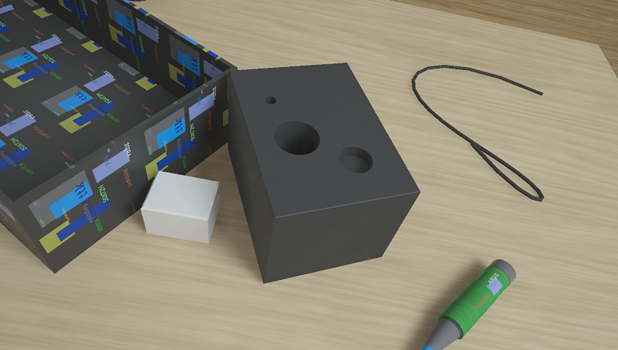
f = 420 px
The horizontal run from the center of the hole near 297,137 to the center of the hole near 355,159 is 0.04 metres.
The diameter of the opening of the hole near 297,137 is 0.03 metres.
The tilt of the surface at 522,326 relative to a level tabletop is 0°.
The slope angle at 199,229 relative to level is 90°.
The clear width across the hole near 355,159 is 0.02 metres.
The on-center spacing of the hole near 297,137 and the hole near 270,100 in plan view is 0.04 metres.
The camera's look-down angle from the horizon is 50°.
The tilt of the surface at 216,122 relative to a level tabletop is 90°.
